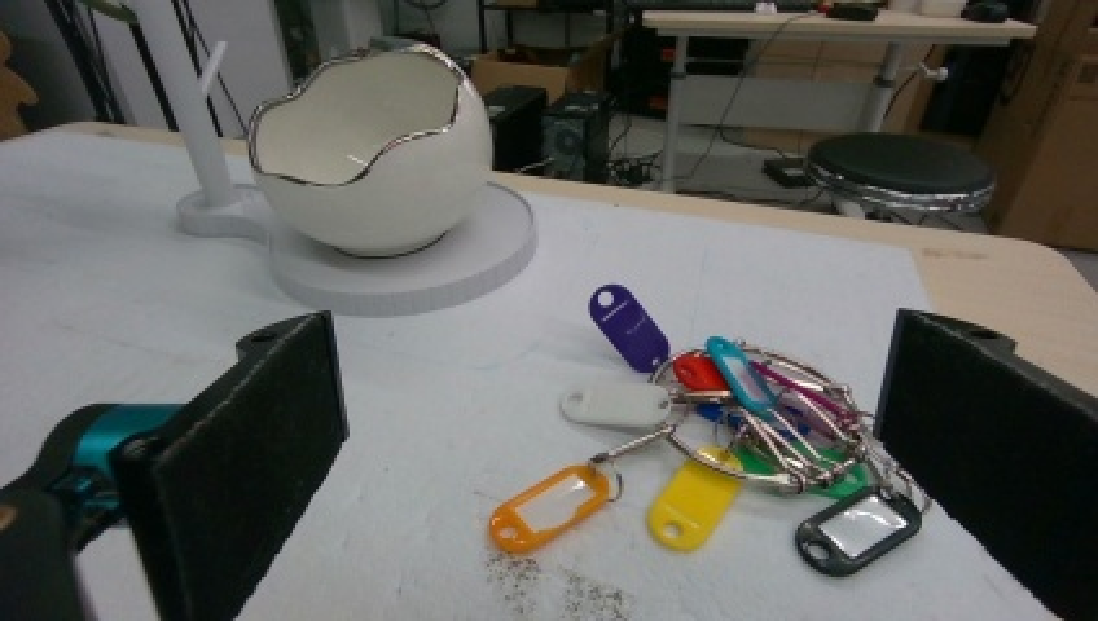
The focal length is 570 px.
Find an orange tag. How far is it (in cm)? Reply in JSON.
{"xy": [550, 508], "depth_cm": 20.2}
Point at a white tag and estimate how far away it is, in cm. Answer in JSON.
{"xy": [627, 404], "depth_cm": 23.7}
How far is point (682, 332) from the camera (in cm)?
29.1
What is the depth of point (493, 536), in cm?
19.3
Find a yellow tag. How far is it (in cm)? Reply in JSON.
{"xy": [687, 511], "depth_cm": 20.1}
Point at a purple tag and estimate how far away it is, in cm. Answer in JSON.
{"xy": [620, 316], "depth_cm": 25.7}
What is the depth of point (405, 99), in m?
0.349
